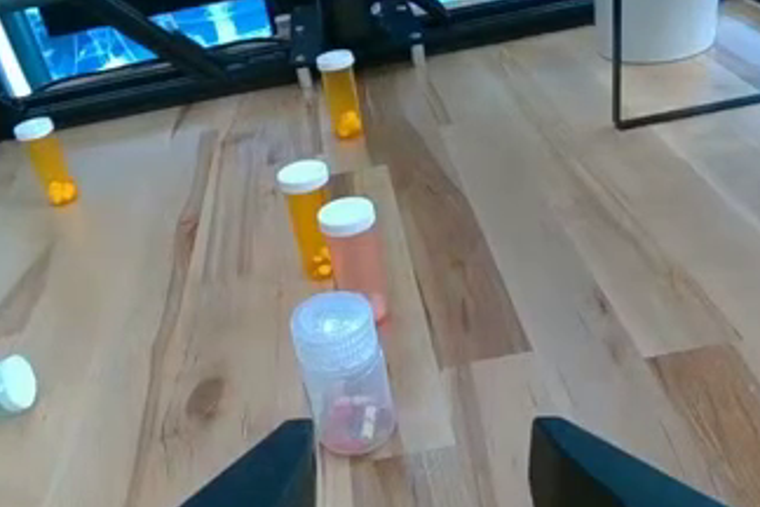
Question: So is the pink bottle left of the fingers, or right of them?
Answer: left

